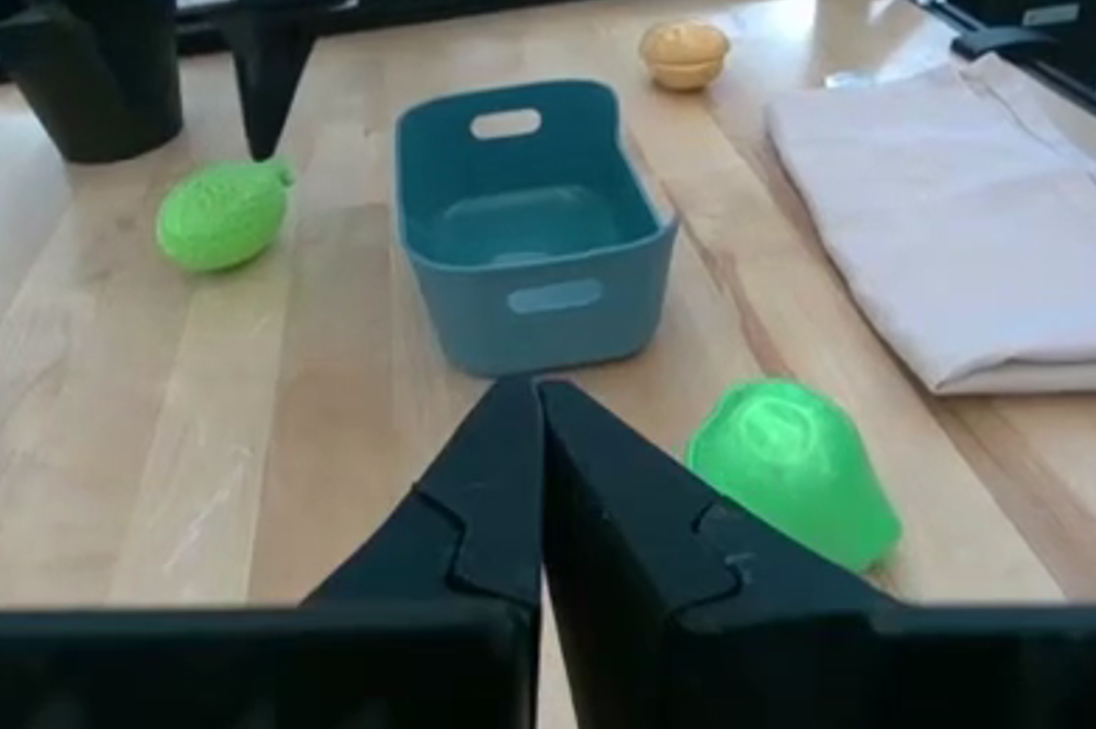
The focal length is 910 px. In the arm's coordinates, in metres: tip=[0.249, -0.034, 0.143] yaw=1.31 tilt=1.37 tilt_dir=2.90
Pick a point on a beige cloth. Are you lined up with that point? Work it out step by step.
Beige cloth: at (1030, 287)
Spot straight below the gripper: below the picture
Gap right in the picture ~ 0.189 m
Gap up in the picture ~ 0.202 m
Picture right, in the arm's axes = (cos(yaw), sin(yaw)) = (cos(1.31), sin(1.31)) = (0.258, 0.966)
Picture up, in the arm's axes = (-sin(yaw), cos(yaw)) = (-0.966, 0.258)
Move = gap right * picture right + gap up * picture up = 0.189 * (0.258, 0.966) + 0.202 * (-0.966, 0.258) = (-0.146, 0.235) m
New position = tip + move = (0.249, -0.034) + (-0.146, 0.235) = (0.103, 0.201) m
Length of the move = sqrt((-0.146)**2 + 0.235**2) = 0.277 m
Lined up (within 0.02 m)? 0.277 >= 0.02, so no
